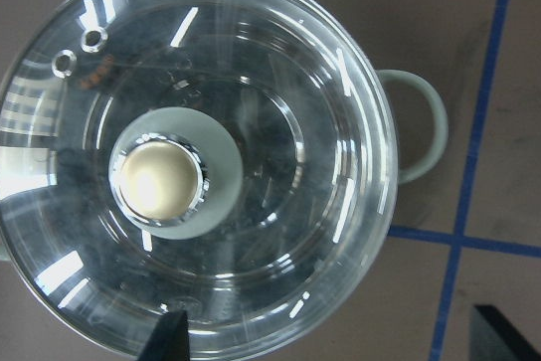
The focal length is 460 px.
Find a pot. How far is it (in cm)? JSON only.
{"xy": [192, 157], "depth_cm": 21.4}
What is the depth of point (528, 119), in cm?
38.9
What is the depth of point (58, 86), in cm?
27.1
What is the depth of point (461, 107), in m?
0.389
